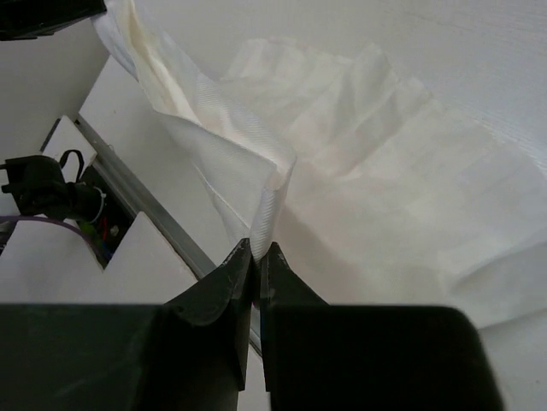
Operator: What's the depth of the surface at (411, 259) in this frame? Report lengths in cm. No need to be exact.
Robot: 32 centimetres
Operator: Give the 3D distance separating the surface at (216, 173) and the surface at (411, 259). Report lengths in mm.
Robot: 217 millimetres
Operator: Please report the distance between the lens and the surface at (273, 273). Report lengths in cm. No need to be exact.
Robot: 10 centimetres
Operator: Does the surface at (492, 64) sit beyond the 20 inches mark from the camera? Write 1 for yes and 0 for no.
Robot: 0
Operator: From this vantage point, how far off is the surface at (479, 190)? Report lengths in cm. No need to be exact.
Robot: 30 centimetres
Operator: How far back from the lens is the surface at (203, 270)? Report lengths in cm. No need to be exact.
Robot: 46 centimetres
